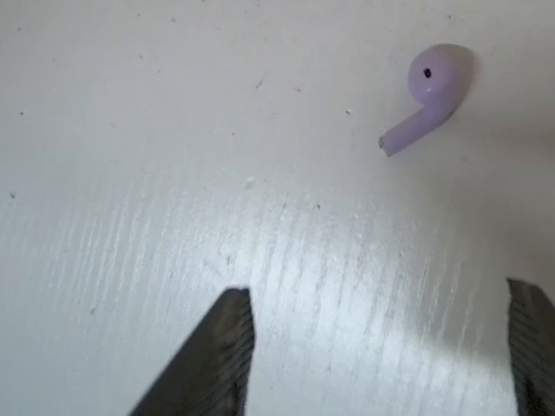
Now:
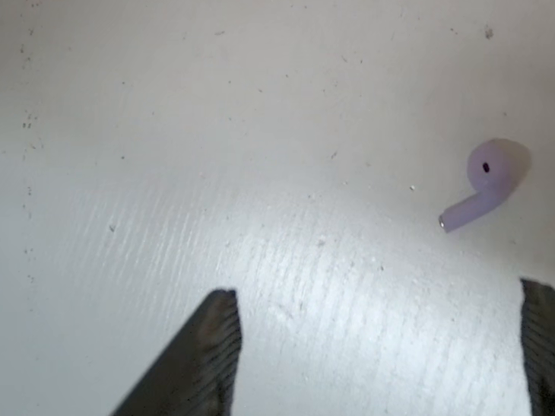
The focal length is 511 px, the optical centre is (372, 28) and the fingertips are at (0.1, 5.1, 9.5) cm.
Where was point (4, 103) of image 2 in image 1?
out of view
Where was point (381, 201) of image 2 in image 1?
[314, 129]
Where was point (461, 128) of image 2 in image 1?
[401, 37]
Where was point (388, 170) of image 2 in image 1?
[320, 94]
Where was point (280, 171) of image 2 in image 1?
[200, 109]
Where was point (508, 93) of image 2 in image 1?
out of view
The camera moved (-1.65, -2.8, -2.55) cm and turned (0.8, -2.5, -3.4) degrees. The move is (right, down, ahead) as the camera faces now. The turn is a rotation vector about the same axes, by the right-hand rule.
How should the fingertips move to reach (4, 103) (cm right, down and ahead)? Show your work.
Same point in image 1: out of view, so can't triangulate
Depth: about 25.4 cm
Right of the camera: about -18.4 cm
Down from the camera: about 3.5 cm
Offset = (right, down, depth) - fingertips = (-18.4, 3.5, 25.4) - (0.1, 5.1, 9.5) = (-18.5, -1.6, 15.9) cm
Between the fingers? no
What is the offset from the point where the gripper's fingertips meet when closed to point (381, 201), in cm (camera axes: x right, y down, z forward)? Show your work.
Same point in image 1: (314, 129)
Lens distortion: small, but non-square pixels can throw off triangulation
Depth: about 18.9 cm
Right of the camera: about 0.3 cm
Down from the camera: about 6.0 cm
Offset = (right, down, depth) - fingertips = (0.3, 6.0, 18.9) - (0.1, 5.1, 9.5) = (0.2, 0.9, 9.4) cm
Between the fingers? no
